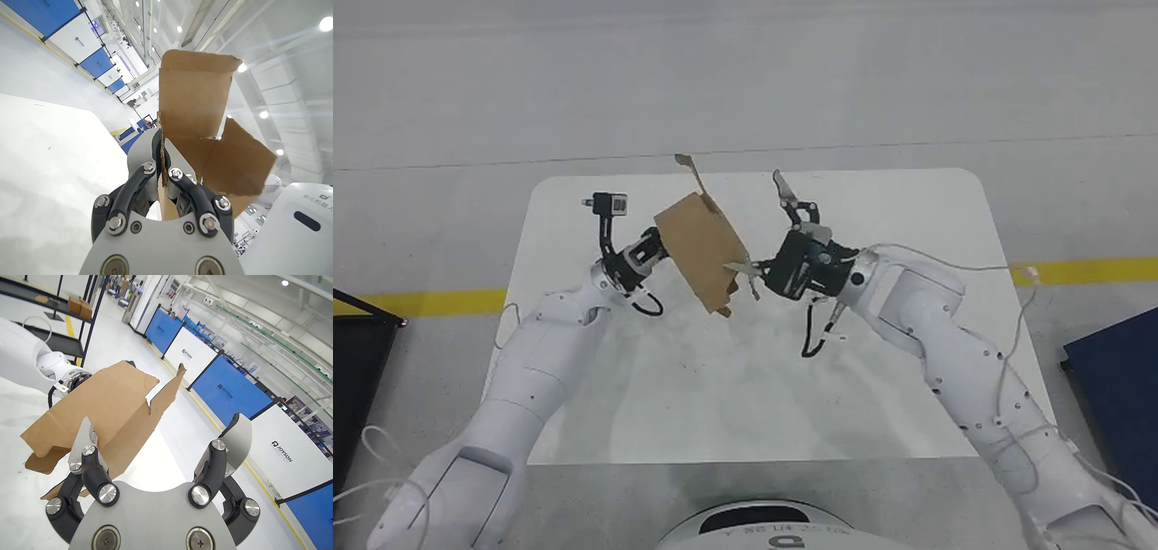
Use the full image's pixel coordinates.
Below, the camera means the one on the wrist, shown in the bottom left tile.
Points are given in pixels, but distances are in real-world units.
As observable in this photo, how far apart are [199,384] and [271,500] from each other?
2.495 metres

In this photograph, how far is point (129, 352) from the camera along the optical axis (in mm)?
2606

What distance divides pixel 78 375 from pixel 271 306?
17.628 feet

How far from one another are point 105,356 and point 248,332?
175.15 inches

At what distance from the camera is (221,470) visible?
0.069 meters

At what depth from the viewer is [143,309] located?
3.121 metres

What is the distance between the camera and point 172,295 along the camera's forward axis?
3021mm

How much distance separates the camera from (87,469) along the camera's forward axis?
7.5cm

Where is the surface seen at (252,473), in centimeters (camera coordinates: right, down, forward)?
(170.2, 114.9, 214.3)

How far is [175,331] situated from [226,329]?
7.674ft

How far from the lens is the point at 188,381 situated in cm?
299.8

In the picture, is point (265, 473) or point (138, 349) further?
point (138, 349)

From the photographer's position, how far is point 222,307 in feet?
13.064

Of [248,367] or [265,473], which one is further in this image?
[248,367]

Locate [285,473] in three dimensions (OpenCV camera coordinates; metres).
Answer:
(2.195, 1.089, 1.944)

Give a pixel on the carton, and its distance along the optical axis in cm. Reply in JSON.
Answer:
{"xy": [104, 410], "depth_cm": 14.5}

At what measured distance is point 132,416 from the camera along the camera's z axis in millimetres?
147
